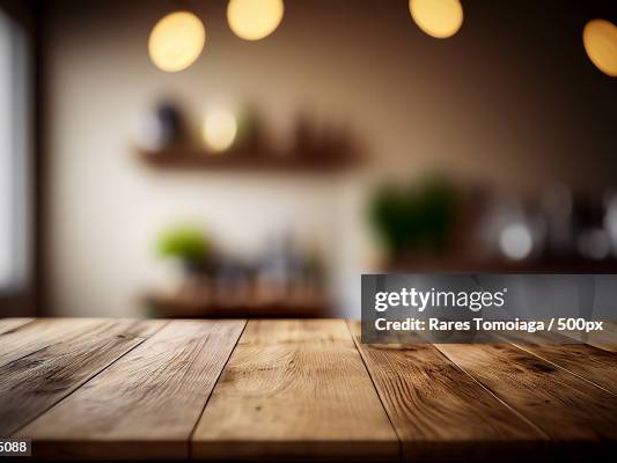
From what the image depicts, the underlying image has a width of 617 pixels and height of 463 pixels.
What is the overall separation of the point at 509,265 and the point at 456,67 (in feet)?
3.88

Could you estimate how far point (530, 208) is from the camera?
318 centimetres

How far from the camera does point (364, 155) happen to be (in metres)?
3.13

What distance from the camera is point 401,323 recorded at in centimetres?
112

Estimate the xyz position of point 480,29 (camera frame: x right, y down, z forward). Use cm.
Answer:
(99, -116, 317)

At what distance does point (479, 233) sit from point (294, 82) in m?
1.37

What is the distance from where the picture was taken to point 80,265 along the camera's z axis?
309 cm

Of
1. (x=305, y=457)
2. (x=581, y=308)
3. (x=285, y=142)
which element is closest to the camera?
(x=305, y=457)

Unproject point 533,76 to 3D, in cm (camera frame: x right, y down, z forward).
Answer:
(130, -90, 320)

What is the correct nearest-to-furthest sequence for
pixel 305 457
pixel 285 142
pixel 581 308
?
pixel 305 457 < pixel 581 308 < pixel 285 142

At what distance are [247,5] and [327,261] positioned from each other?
157 cm

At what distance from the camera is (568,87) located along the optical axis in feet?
10.6

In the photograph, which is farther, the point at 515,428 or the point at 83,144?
the point at 83,144

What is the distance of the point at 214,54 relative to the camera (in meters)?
3.10

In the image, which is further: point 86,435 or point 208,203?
point 208,203

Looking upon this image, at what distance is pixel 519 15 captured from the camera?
3.19m

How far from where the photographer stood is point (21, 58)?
9.61ft

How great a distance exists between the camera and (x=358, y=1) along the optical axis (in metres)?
3.14

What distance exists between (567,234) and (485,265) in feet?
1.73

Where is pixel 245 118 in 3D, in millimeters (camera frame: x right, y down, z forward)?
(-342, -617, 2982)

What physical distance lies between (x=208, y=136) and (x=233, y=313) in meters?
0.96

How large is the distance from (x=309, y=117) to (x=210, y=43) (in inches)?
27.7
